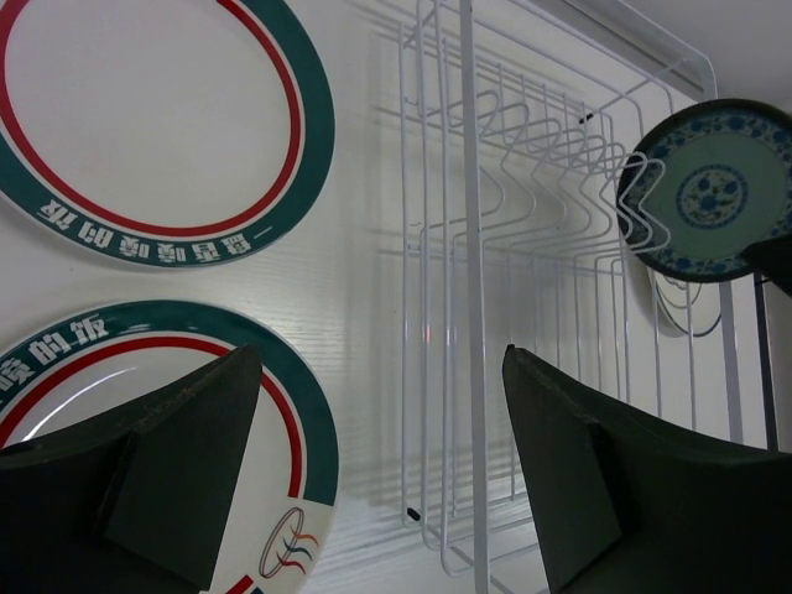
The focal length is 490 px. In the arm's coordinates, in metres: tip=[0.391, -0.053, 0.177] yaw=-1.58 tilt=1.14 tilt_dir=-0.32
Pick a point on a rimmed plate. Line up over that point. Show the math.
Rimmed plate: pixel (722, 197)
Where the gripper would land: (231, 371)
Gap right in the picture ≈ 0.341 m
Gap up in the picture ≈ 0.138 m
Picture right, in the arm's axes = (cos(yaw), sin(yaw)) = (cos(-1.58), sin(-1.58)) = (-0.009, -1.000)
Picture up, in the arm's axes = (-sin(yaw), cos(yaw)) = (1.000, -0.009)
Move = gap right * picture right + gap up * picture up = 0.341 * (-0.009, -1.000) + 0.138 * (1.000, -0.009) = (0.135, -0.342) m
New position = tip + move = (0.391, -0.053) + (0.135, -0.342) = (0.526, -0.395) m
Length of the move = sqrt(0.135^2 + (-0.342)^2) = 0.368 m
Lined up before moving (within 0.02 m)? 0.368 >= 0.02, so no
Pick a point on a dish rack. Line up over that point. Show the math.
Dish rack: pixel (524, 118)
Where the gripper would land: (231, 371)
Gap right in the picture ≈ 0.256 m
Gap up in the picture ≈ 0.241 m
Picture right, in the arm's axes = (cos(yaw), sin(yaw)) = (cos(-1.58), sin(-1.58)) = (-0.009, -1.000)
Picture up, in the arm's axes = (-sin(yaw), cos(yaw)) = (1.000, -0.009)
Move = gap right * picture right + gap up * picture up = 0.256 * (-0.009, -1.000) + 0.241 * (1.000, -0.009) = (0.239, -0.258) m
New position = tip + move = (0.391, -0.053) + (0.239, -0.258) = (0.630, -0.311) m
Length of the move = sqrt(0.239^2 + (-0.258)^2) = 0.352 m
Lined up before moving (within 0.02 m)? 0.352 >= 0.02, so no
